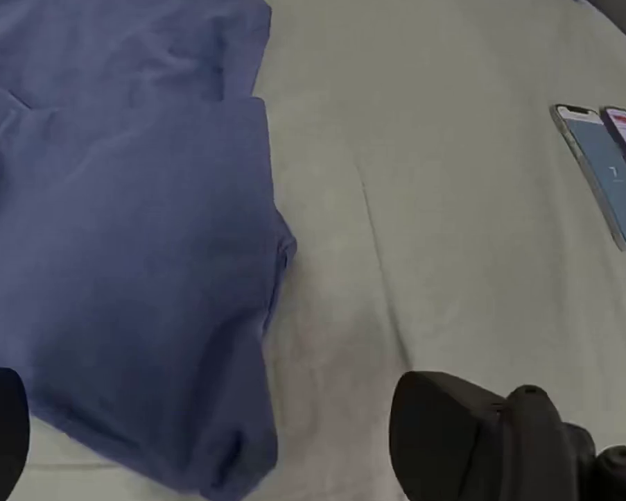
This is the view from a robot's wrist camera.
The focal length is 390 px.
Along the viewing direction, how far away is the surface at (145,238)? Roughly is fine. The surface at (145,238) lies at roughly 8 in from the camera.
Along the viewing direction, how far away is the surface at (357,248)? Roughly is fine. The surface at (357,248) lies at roughly 8 in from the camera.
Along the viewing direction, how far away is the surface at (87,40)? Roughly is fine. The surface at (87,40) lies at roughly 10 in from the camera.
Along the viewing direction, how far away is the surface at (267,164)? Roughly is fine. The surface at (267,164) lies at roughly 9 in from the camera.
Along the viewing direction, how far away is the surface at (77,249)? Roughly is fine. The surface at (77,249) lies at roughly 7 in from the camera.
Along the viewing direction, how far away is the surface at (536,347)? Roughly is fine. The surface at (536,347) lies at roughly 8 in from the camera.
